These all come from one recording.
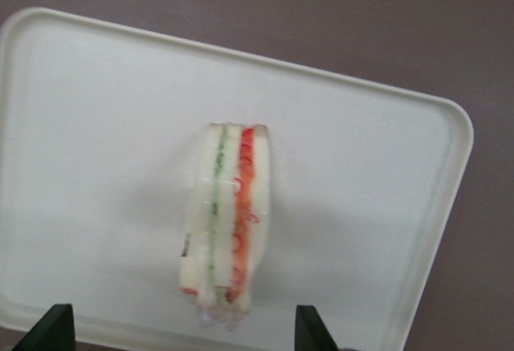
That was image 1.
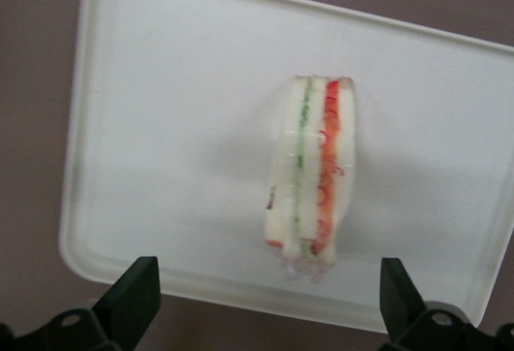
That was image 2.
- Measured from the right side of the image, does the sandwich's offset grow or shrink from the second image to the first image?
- grow
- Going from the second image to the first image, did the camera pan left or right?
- right
